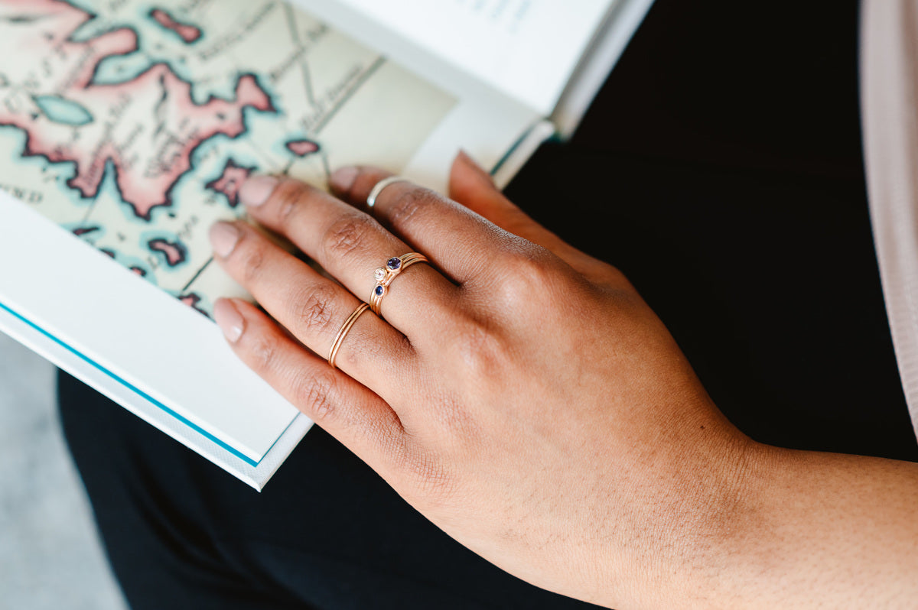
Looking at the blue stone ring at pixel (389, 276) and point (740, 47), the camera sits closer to the blue stone ring at pixel (389, 276).
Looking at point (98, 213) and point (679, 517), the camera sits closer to point (679, 517).
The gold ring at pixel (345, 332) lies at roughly 17.7 centimetres from the camera.
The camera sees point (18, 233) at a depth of 18.7 centimetres.
